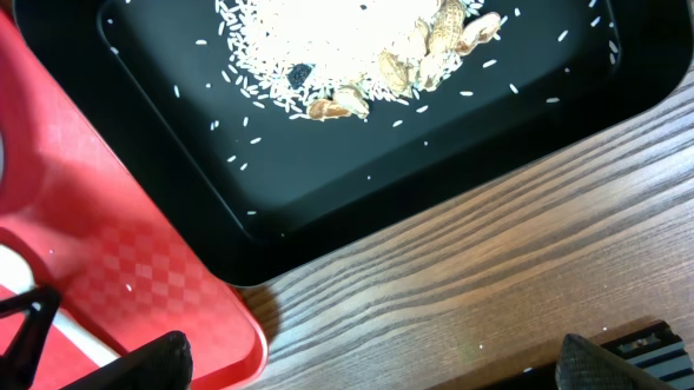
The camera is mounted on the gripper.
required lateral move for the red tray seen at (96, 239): left
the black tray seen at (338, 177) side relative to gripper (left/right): left
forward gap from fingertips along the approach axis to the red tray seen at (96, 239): 166 mm
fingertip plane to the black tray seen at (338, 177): 154 mm
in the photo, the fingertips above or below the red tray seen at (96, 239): below
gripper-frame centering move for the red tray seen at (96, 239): 201 mm left, 61 mm down
